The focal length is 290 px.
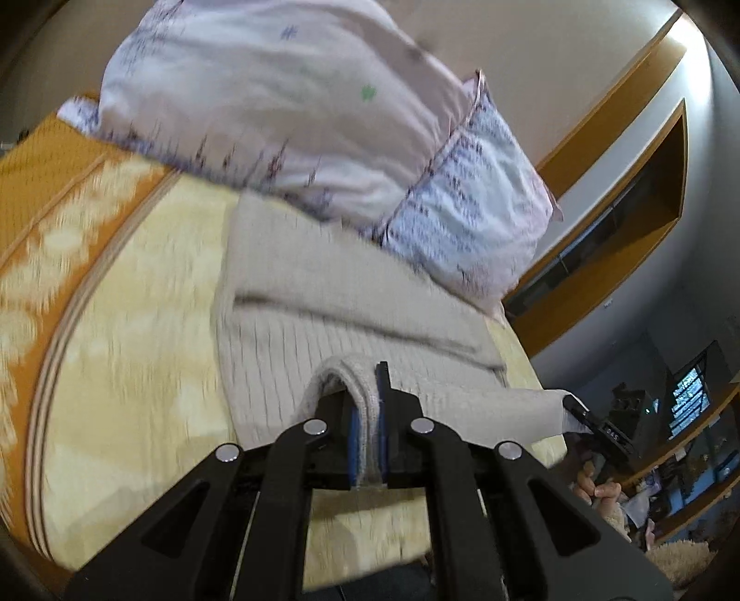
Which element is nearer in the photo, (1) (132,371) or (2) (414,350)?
(1) (132,371)

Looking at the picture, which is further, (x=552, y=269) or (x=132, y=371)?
(x=552, y=269)

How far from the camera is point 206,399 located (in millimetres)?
158

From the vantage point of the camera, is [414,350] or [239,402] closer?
[239,402]

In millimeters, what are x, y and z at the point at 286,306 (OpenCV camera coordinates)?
(-76, 5, 256)

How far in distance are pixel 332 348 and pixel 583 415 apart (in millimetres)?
337

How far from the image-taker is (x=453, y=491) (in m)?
0.053

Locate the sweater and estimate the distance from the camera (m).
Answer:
(323,296), 0.301 m

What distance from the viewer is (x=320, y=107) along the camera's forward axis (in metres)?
0.286

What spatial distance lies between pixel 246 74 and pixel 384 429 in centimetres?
35.4

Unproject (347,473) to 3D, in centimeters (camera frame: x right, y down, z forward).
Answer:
(-0.5, 4.5, 6.5)

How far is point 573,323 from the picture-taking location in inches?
56.94

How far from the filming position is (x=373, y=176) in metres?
0.404

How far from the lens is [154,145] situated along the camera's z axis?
0.243 m

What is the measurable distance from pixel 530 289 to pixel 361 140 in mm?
1625

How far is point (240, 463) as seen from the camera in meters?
0.063

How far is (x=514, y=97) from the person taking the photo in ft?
1.419

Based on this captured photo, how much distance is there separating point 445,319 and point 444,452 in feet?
1.336
